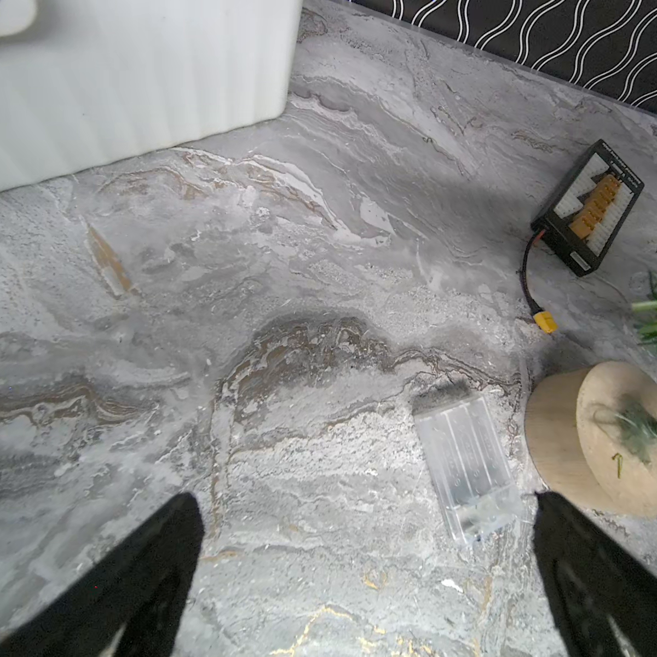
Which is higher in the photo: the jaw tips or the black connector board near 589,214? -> In the photo, the black connector board near 589,214 appears higher than the jaw tips.
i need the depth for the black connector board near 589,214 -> Along the camera's viewing axis, the black connector board near 589,214 is 348 mm out.
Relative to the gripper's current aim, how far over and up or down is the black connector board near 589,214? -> You point straight at the black connector board near 589,214 after moving 208 mm right and 7 mm up.
